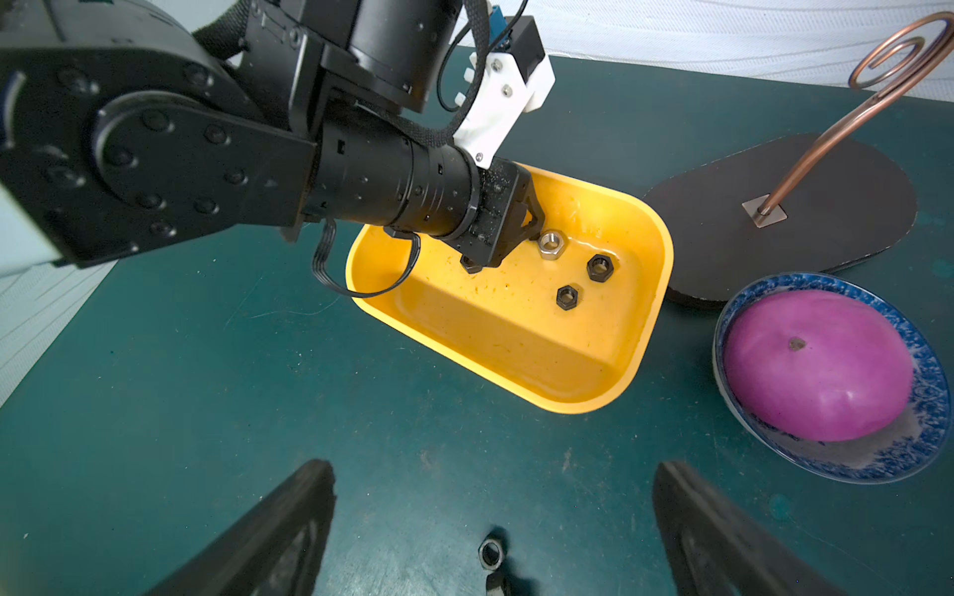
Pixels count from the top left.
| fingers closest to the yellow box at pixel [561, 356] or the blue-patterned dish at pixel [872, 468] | yellow box |
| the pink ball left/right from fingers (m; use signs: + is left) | -0.185 |
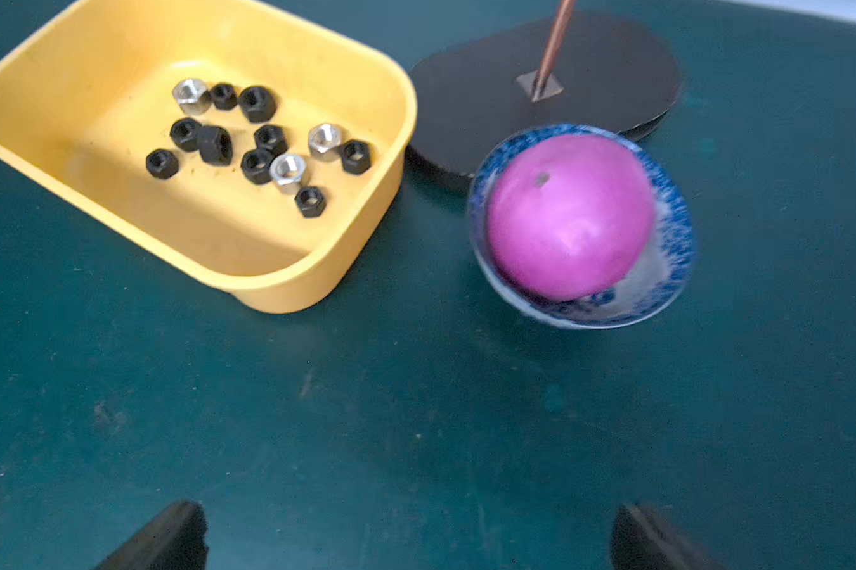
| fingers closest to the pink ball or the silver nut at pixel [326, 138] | pink ball |
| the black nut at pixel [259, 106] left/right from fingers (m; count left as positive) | 0.105 |
